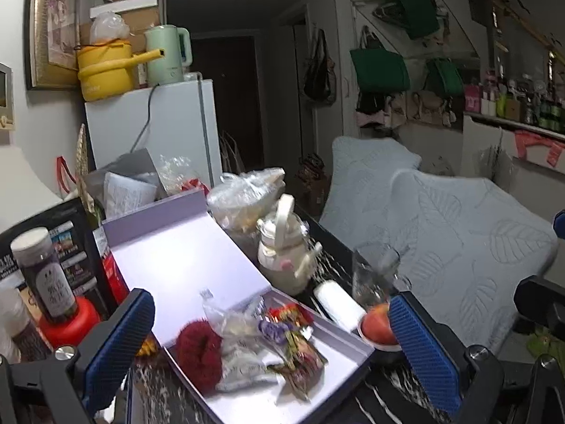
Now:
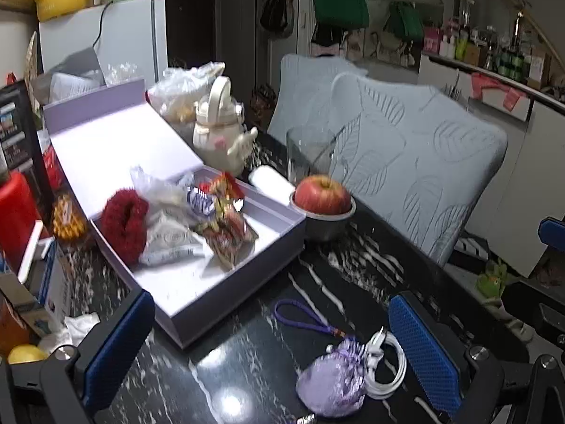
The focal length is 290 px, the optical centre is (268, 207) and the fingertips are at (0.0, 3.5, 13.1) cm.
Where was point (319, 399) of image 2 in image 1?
out of view
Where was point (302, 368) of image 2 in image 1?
out of view
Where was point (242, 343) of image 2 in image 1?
out of view
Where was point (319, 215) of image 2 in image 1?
[386, 346]
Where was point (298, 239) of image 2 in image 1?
[365, 365]
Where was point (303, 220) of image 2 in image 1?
[371, 353]
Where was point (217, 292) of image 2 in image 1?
out of view
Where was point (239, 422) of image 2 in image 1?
out of view
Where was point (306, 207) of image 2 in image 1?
[374, 339]
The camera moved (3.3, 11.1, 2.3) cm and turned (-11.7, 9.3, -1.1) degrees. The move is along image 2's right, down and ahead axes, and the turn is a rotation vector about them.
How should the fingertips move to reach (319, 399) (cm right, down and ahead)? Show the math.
In image 1: out of view, so can't triangulate
Depth ≈ 21.5 cm
Right of the camera ≈ 4.5 cm
Down from the camera ≈ 17.1 cm
From the fingertips = (right, down, depth) - fingertips = (4.5, 17.1, 21.5) - (0.0, 3.5, 13.1) = (4.5, 13.6, 8.4) cm
Would the fingertips close on that exact spot? no
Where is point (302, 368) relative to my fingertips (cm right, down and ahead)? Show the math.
In image 1: out of view, so can't triangulate
Depth ≈ 26.3 cm
Right of the camera ≈ 3.5 cm
Down from the camera ≈ 16.5 cm
From the fingertips = (right, down, depth) - fingertips = (3.5, 16.5, 26.3) - (0.0, 3.5, 13.1) = (3.5, 13.0, 13.2) cm
Would the fingertips close on that exact spot? no
